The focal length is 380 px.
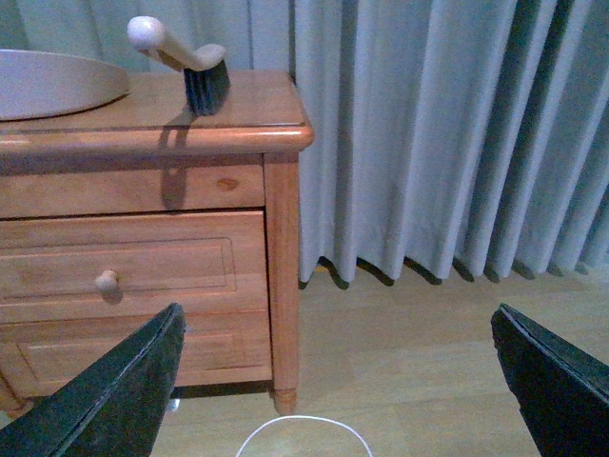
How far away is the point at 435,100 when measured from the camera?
74.4 centimetres

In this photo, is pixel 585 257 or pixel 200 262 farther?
pixel 585 257

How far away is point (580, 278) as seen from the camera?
101.2cm

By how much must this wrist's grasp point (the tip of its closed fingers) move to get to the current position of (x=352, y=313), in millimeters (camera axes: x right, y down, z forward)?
(105, 166, 788)

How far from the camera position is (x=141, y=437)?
0.265ft

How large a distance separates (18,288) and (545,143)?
0.935 meters

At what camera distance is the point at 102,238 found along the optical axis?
419 millimetres

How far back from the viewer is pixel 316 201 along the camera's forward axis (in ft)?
2.746

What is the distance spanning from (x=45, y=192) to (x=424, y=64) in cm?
62.7

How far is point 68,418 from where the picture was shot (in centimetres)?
6.3

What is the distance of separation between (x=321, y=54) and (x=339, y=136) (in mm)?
160

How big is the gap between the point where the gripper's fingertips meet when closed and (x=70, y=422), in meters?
0.061

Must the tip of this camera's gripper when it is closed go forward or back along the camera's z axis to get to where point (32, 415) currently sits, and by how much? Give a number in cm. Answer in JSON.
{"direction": "back", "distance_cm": 3.7}

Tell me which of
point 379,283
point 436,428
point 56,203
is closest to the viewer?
point 56,203

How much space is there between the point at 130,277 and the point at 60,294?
0.087 meters

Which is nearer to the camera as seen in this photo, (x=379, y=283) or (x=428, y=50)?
(x=428, y=50)

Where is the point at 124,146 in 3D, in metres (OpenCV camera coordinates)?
(-0.174, -0.084, 0.364)

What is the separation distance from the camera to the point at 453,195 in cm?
84.3

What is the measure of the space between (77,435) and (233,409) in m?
0.651

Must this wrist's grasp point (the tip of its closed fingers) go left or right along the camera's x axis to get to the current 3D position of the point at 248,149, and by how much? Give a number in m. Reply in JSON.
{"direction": "left", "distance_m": 0.063}

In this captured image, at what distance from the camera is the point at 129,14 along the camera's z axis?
657 millimetres

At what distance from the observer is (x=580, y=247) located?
954 mm

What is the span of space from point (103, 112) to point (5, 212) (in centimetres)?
14.8

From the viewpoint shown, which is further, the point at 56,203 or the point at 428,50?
the point at 428,50

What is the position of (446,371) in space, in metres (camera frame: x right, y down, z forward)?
(0.286, 0.278, 0.757)

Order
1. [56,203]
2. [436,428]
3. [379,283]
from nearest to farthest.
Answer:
[56,203]
[436,428]
[379,283]

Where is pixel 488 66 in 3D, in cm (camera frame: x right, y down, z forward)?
(33.9, -30.7, 69.1)
